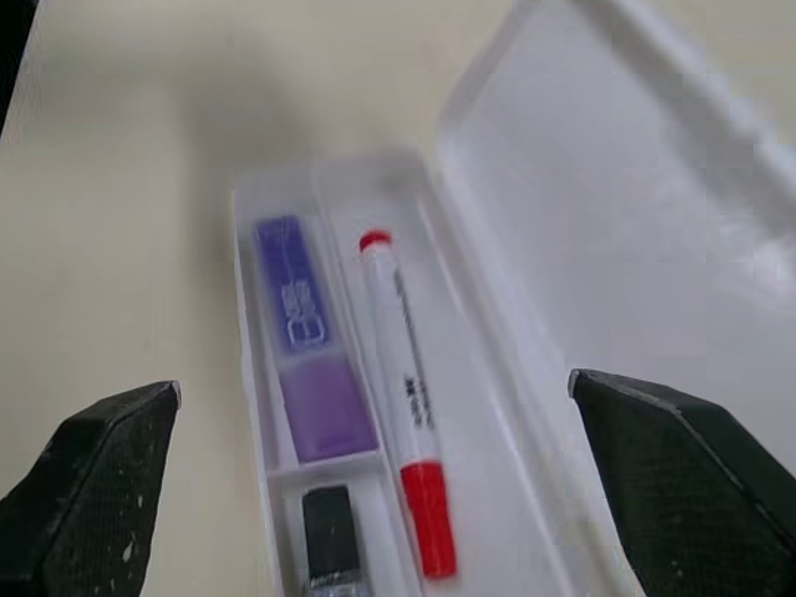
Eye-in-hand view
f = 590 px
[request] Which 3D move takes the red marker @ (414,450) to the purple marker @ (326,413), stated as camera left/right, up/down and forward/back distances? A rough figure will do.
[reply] left by 0.03 meters; up by 0.01 meters; forward by 0.00 meters
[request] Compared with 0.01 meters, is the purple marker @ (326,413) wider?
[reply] yep
